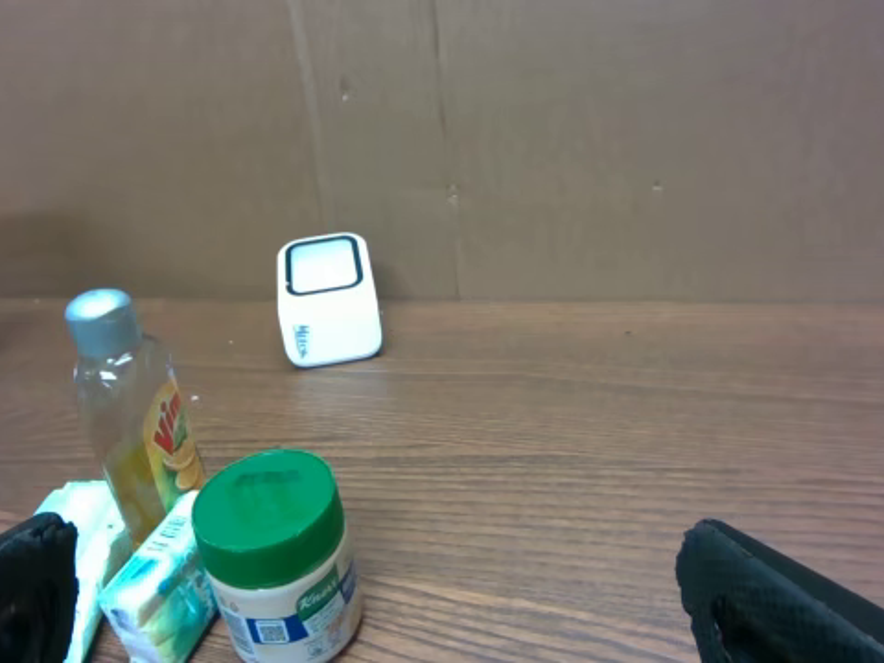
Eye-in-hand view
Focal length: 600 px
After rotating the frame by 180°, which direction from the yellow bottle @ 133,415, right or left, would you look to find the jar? left
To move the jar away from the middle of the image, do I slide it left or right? left
